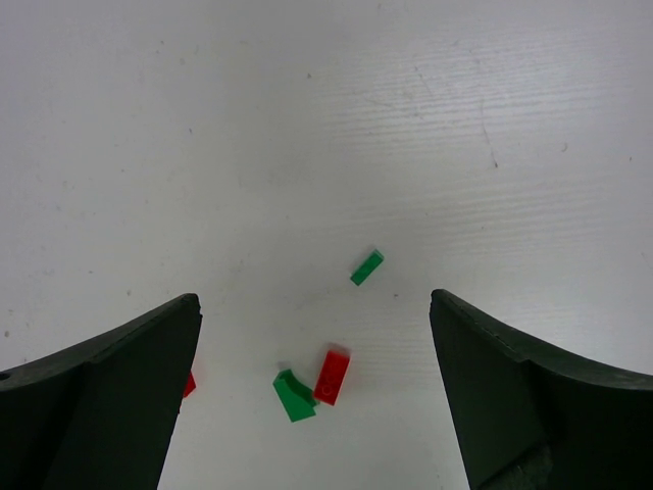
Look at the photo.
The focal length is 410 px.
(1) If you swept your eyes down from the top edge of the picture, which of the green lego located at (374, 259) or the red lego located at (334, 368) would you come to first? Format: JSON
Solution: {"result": "the green lego"}
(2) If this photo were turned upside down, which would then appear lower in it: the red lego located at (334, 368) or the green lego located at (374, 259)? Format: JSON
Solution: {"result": "the green lego"}
